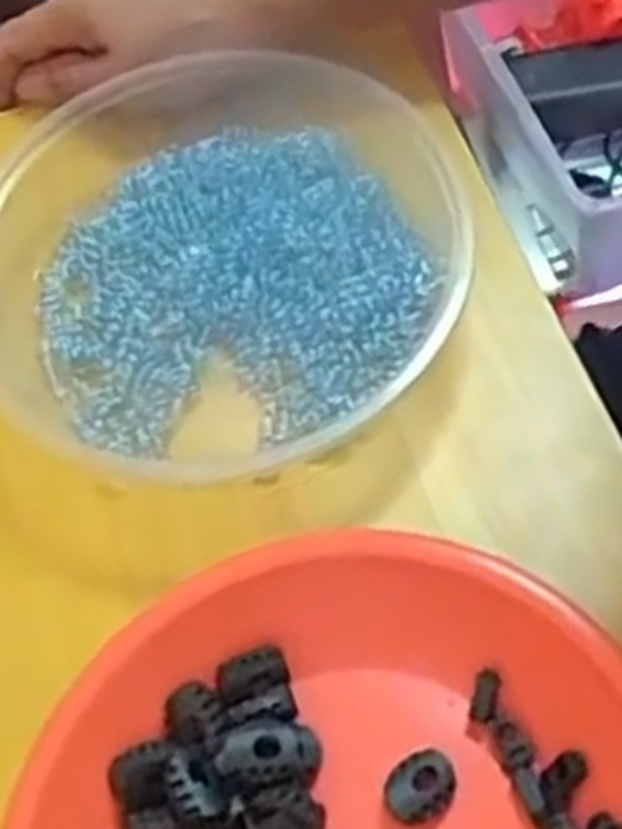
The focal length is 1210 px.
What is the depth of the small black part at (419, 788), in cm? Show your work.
Edges: (419, 749), (419, 828)
True span ≈ 2.3 cm
Span in the image = 828 - 749 = 79 px
Depth = focal length × true span / span in the image = 1210 × 2.3 / 79 = 35.2 cm
